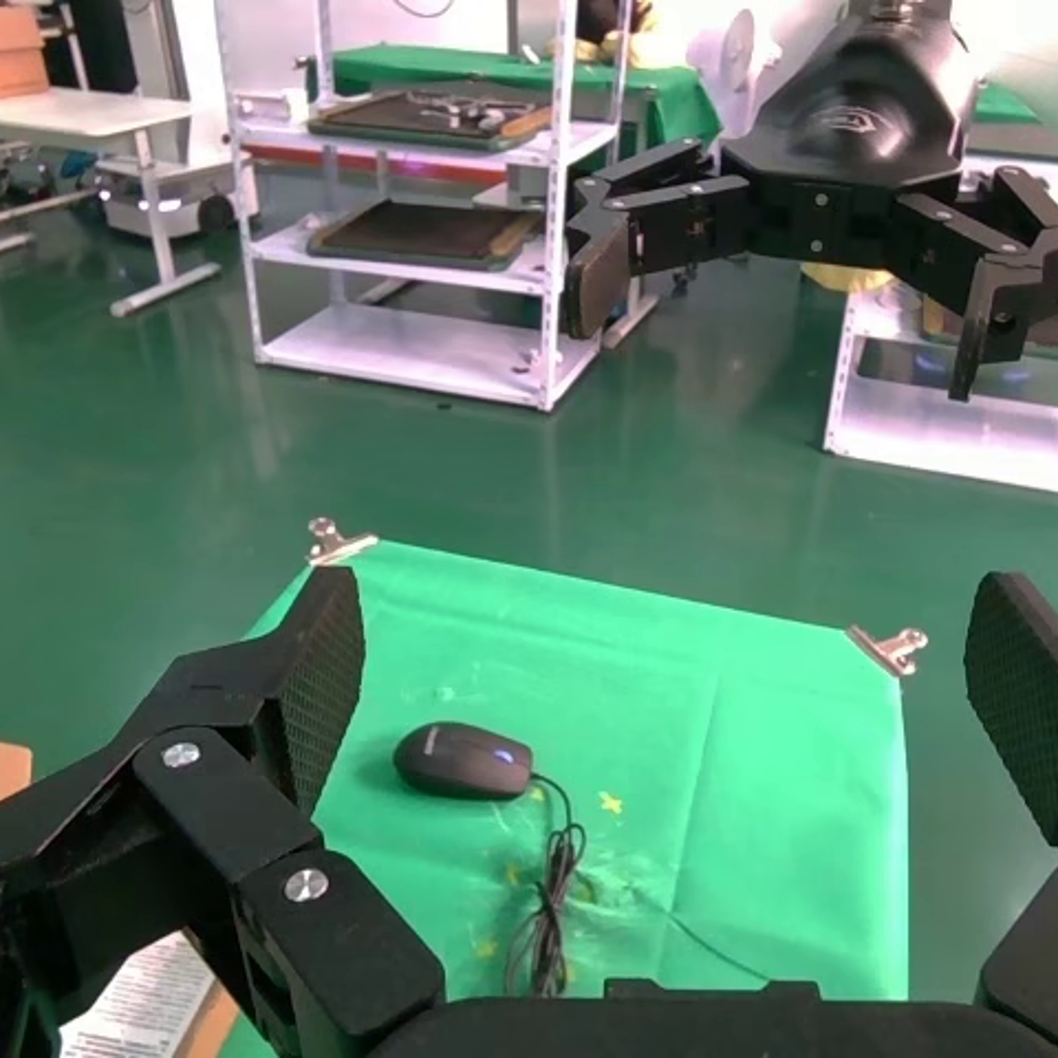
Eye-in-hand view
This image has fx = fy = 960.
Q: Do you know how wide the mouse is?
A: About 2.3 inches.
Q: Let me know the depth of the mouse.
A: About 31.0 inches.
